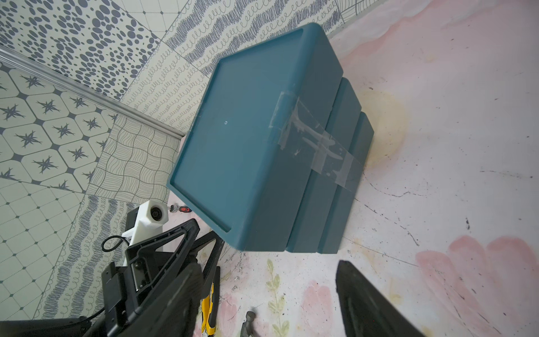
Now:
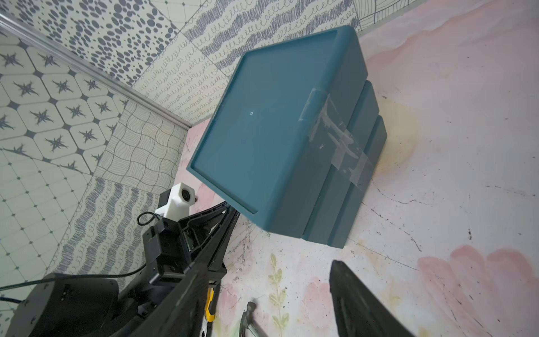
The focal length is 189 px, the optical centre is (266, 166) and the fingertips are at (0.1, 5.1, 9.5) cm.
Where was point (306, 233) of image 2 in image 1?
[290, 244]
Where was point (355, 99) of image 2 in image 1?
[332, 98]
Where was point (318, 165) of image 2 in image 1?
[296, 172]
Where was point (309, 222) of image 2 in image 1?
[293, 231]
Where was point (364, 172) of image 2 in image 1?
[352, 170]
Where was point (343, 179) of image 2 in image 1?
[328, 181]
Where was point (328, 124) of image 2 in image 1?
[301, 129]
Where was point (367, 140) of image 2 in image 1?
[351, 139]
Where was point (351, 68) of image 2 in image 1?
[323, 67]
